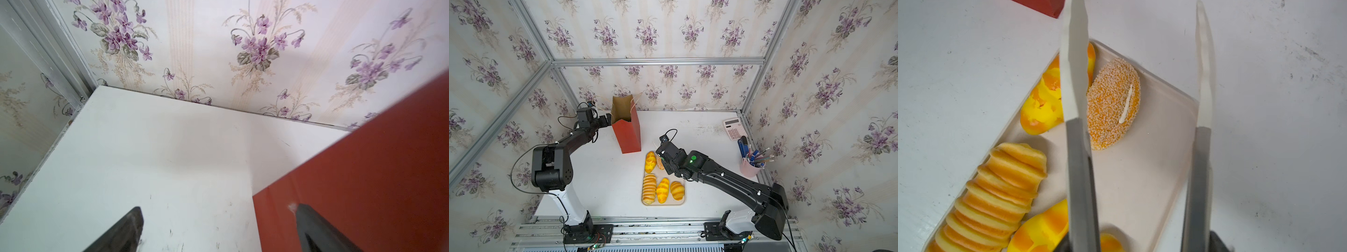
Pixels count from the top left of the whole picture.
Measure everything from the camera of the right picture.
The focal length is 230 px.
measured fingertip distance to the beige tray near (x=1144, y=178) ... 8.1 in.
